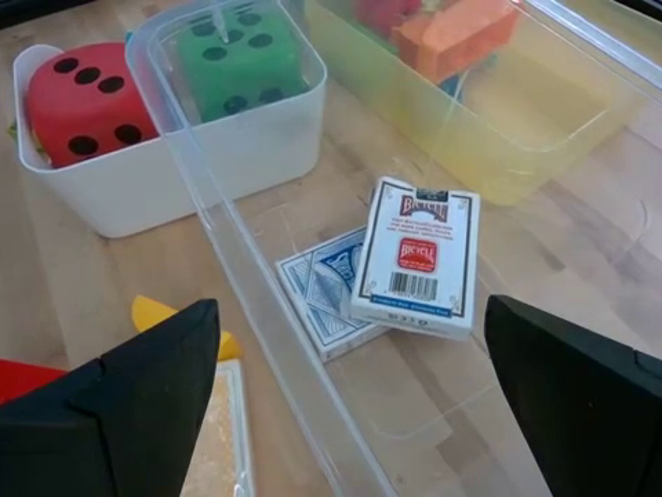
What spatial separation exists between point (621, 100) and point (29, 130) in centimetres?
42.4

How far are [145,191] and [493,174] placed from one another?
23.4 cm

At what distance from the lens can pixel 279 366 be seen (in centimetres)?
26.6

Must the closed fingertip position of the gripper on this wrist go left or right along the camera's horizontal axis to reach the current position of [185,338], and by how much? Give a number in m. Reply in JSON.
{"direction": "left", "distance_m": 0.035}

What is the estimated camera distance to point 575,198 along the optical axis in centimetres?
33.3

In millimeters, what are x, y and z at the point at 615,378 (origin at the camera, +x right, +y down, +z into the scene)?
(43, 20, 68)

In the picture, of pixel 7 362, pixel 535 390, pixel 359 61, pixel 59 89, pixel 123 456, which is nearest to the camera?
pixel 123 456

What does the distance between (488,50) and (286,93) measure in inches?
6.90

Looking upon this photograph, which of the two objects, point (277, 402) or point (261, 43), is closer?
point (277, 402)

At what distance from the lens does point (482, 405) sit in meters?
0.253

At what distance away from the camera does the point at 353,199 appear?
1.103 ft

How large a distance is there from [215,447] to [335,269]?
12.0 cm

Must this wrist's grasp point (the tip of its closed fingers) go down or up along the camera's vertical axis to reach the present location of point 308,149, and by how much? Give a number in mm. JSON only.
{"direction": "up", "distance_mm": 89}

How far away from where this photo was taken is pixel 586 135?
1.019 ft

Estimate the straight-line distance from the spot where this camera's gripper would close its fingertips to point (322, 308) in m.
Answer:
0.159

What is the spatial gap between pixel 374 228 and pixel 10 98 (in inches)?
14.82

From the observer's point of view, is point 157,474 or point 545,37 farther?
point 545,37

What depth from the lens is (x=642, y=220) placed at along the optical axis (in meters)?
0.321

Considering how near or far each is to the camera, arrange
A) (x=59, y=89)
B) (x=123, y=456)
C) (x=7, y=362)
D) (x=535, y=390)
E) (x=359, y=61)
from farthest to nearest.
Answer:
1. (x=359, y=61)
2. (x=59, y=89)
3. (x=7, y=362)
4. (x=535, y=390)
5. (x=123, y=456)

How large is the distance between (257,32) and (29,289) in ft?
0.774

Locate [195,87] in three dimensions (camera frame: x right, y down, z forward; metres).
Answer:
(-0.092, -0.108, 0.299)

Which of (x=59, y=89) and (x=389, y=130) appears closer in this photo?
(x=59, y=89)

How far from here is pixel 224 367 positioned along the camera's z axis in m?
0.249

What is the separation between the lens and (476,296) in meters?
0.290

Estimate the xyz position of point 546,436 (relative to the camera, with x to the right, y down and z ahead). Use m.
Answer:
(0.041, 0.036, 0.085)

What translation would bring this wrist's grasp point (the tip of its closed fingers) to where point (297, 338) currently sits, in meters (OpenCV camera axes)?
(-0.029, 0.037, 0.167)

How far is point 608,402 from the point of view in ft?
0.229
